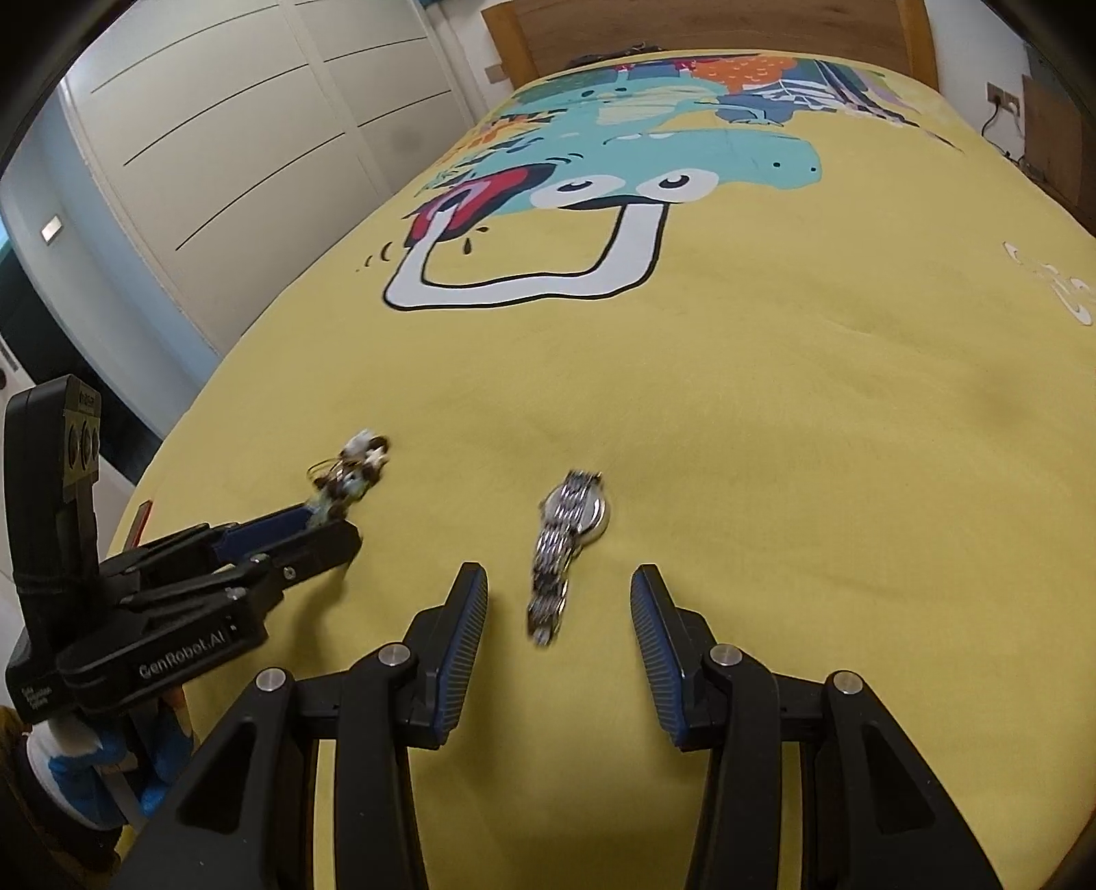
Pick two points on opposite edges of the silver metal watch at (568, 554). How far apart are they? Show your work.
True size ≈ 5.5 cm
Edge pixels: (558, 633), (579, 470)
Size in the image = √((579 − 558)² + (633 − 470)²) = 164 px
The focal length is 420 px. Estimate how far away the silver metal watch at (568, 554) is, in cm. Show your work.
Distance = focal length × true size / size in the image = 420 × 5.5 / 164 = 14.1 cm
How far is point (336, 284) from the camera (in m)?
0.409
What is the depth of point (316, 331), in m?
0.337
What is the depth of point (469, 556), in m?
0.147
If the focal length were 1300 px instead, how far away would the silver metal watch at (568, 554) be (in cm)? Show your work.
Distance = focal length × true size / size in the image = 1300 × 5.5 / 164 = 43.6 cm
